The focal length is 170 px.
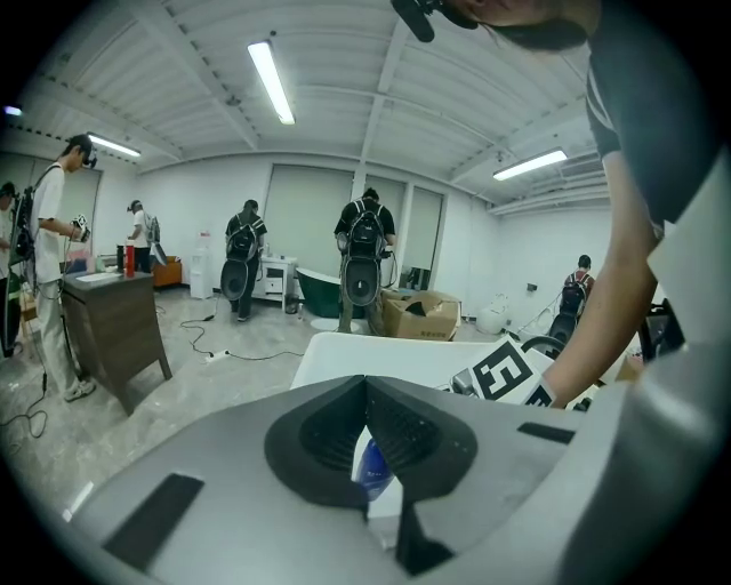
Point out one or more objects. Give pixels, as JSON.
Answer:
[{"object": "bottle", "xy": [374, 464]}]

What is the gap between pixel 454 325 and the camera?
211.1cm

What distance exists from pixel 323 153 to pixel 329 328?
3081 mm

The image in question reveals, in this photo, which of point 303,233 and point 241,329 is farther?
point 303,233

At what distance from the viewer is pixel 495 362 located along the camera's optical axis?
0.155m

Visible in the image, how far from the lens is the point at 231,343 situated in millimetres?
1548

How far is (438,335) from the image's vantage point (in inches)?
83.63

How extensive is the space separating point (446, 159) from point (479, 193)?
1264 millimetres

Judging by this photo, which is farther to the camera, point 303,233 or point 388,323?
point 303,233

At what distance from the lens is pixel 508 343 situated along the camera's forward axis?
0.503ft

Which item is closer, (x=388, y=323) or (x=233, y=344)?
(x=233, y=344)

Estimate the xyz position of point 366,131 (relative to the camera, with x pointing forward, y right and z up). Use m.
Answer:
(2.186, -0.004, 2.586)

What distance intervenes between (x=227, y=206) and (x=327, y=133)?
93.53 inches

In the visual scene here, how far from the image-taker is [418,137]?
84.25 inches

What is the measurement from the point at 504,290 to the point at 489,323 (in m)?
1.057

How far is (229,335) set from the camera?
167.4 centimetres

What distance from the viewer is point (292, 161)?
9.051 ft

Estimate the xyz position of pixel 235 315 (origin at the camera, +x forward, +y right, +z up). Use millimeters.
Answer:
(2186, -1923, -346)
